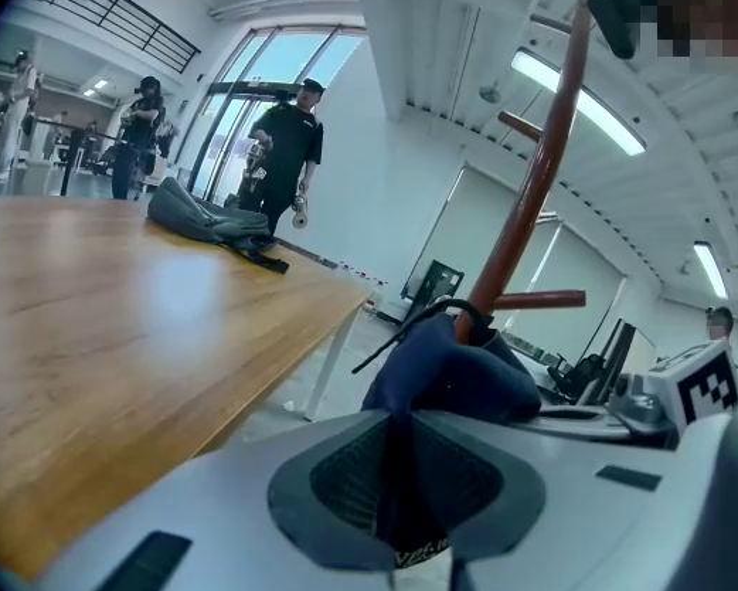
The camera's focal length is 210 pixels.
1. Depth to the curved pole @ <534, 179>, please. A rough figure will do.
Looks like 0.2 metres.
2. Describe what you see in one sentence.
A wooden table with a dark grey bag on it stands beside a reddish-brown pole with pegs in a bright white room, with several people in the background and part of a grey gripper in the foreground.
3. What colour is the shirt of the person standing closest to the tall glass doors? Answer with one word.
Black
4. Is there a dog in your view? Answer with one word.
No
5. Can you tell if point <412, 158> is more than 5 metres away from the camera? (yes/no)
No
